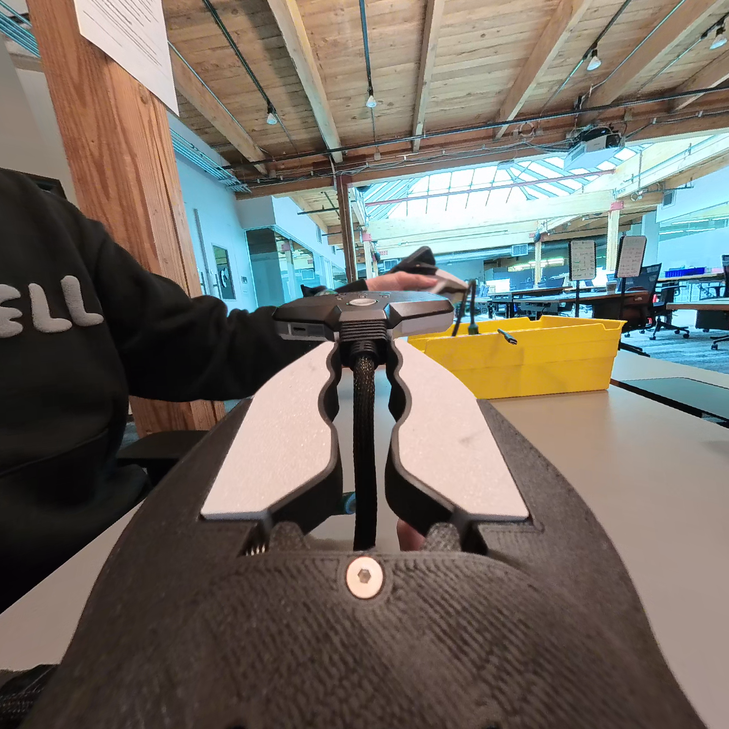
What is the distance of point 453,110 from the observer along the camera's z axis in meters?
4.279

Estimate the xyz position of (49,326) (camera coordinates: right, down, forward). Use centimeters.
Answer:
(-30.8, -3.7, 29.9)

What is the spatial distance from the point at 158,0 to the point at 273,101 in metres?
3.764

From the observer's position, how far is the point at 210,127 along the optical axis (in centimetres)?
418.5

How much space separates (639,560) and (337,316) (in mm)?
223

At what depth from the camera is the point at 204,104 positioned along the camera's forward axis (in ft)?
11.237

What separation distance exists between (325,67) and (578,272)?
3399mm

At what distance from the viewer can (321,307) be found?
15.8 centimetres

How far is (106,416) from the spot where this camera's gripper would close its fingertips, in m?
0.363

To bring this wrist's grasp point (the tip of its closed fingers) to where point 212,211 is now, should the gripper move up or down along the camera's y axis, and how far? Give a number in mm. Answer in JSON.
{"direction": "up", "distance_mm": 2282}

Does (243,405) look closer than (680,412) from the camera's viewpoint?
Yes

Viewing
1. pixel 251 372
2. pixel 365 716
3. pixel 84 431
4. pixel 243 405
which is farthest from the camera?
pixel 251 372

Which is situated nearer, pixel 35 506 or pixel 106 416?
pixel 35 506

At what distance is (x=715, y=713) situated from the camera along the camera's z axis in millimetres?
114

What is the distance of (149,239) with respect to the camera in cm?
75.1

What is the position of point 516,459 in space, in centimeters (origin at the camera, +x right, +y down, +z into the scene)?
(3.7, 2.3, 7.5)

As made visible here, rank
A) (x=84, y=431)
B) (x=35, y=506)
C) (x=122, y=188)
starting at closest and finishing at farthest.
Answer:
1. (x=35, y=506)
2. (x=84, y=431)
3. (x=122, y=188)

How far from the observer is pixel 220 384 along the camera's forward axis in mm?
455

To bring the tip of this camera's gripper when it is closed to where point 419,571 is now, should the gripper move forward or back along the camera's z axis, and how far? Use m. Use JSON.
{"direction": "back", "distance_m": 0.094}

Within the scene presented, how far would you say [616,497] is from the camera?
23.0 centimetres

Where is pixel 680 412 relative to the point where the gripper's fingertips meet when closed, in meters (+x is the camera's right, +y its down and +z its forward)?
(0.371, 0.065, 0.215)

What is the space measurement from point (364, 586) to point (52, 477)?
0.375 metres

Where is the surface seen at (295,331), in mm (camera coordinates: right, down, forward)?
(-37, -18, 165)

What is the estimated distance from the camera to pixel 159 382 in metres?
0.431

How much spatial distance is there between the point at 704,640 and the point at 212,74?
4878mm

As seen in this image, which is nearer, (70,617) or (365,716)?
(365,716)
